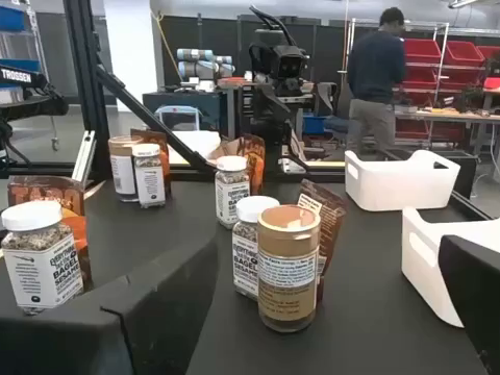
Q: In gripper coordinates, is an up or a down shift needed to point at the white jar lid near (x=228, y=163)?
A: Down
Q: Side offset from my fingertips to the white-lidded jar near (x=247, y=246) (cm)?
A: Left 6.6 centimetres
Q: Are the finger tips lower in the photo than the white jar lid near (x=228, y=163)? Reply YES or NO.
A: YES
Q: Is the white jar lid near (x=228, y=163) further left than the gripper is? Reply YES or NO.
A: YES
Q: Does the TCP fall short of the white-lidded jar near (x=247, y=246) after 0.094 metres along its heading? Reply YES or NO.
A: YES
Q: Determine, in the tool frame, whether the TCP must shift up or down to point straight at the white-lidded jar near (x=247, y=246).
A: Down
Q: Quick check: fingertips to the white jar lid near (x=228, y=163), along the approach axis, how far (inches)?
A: ~15.5 inches
